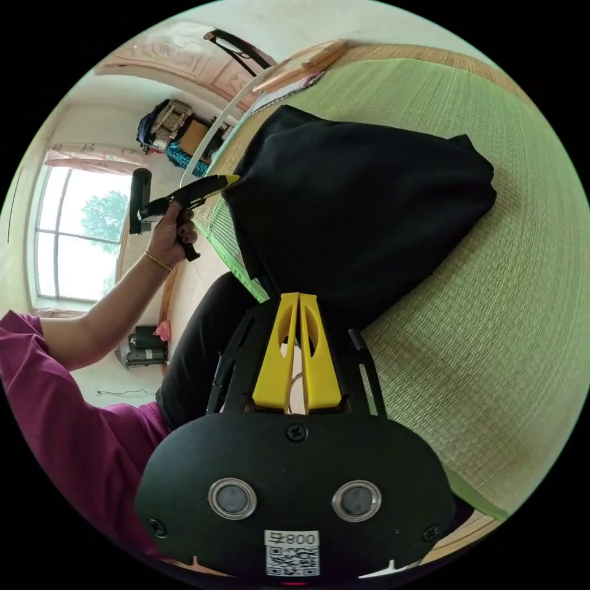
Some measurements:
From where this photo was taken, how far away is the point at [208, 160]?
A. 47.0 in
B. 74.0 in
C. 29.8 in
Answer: B
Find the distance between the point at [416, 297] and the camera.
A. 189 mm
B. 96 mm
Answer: A
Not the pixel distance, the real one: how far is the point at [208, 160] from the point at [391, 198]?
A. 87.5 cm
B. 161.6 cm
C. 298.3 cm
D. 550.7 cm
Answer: C
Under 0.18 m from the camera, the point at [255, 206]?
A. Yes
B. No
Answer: B
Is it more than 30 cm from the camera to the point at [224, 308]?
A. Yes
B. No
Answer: A
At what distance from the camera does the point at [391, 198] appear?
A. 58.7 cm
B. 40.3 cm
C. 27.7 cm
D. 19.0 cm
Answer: D
